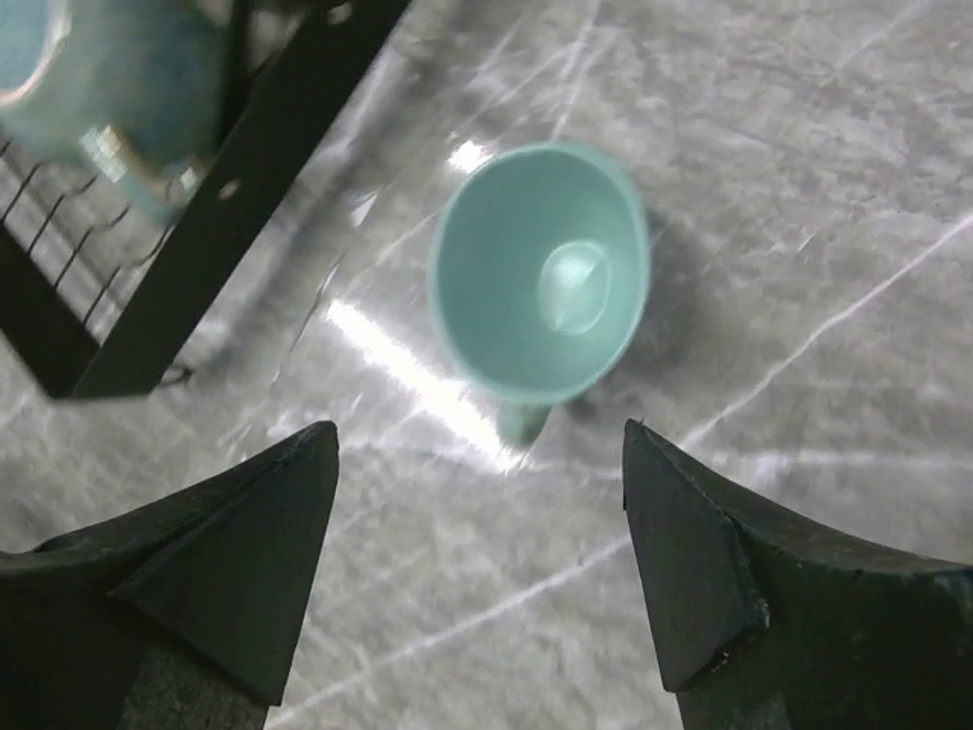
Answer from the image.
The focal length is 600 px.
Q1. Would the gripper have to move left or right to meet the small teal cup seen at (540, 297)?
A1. Right.

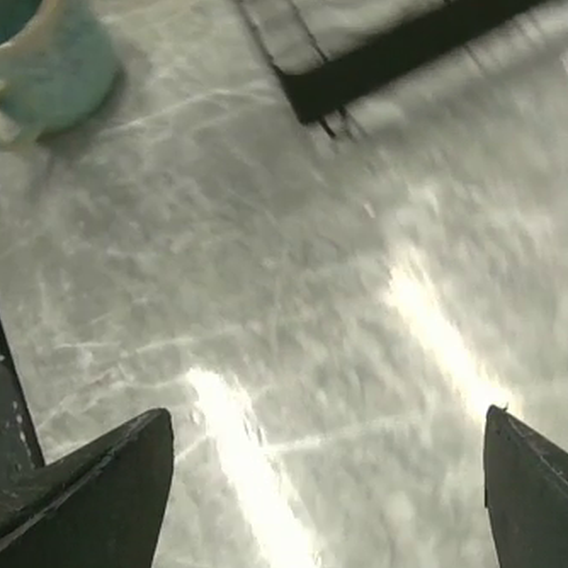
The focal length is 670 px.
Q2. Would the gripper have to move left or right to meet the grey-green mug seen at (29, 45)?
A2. Left.

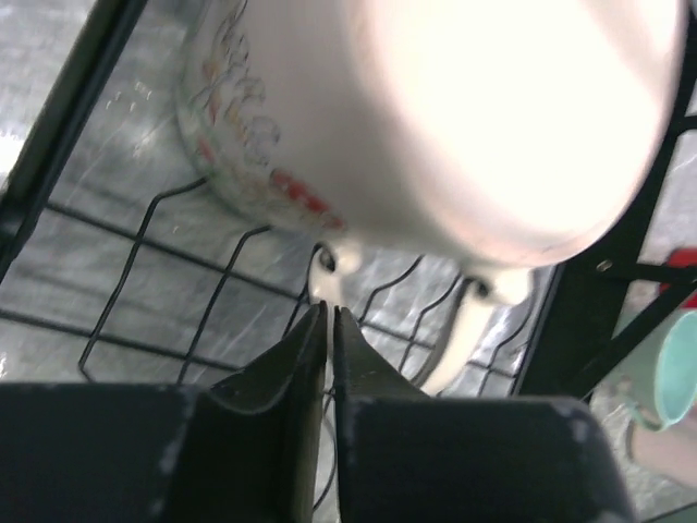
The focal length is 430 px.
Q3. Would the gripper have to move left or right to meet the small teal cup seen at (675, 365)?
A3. Right.

